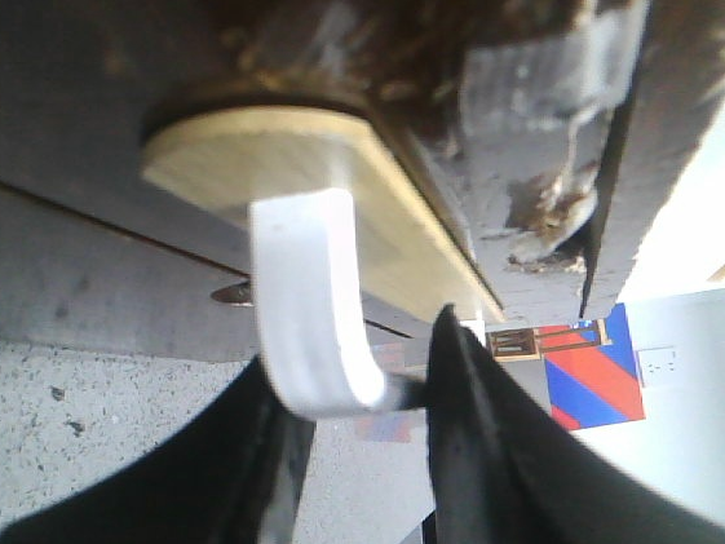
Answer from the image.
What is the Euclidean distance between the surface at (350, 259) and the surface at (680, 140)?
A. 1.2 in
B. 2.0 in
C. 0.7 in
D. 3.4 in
B.

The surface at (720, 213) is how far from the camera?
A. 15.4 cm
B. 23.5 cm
A.

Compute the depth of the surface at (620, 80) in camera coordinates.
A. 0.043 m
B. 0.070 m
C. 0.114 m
B.

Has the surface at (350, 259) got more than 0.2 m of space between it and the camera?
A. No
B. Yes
A.

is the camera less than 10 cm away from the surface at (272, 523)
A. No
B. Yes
B.

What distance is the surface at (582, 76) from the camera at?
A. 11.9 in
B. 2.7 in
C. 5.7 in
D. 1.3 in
B.

